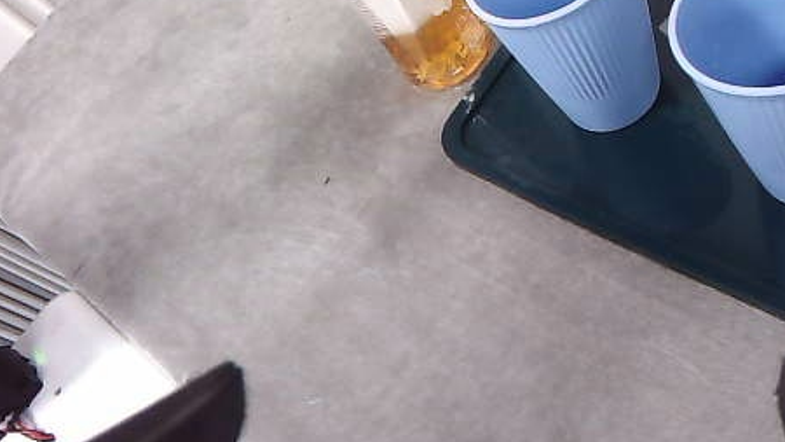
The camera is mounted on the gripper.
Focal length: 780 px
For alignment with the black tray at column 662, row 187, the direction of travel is right.
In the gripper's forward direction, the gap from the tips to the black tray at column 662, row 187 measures 0.27 m.
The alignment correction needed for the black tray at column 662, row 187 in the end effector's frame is 0.08 m right and 0.07 m down.
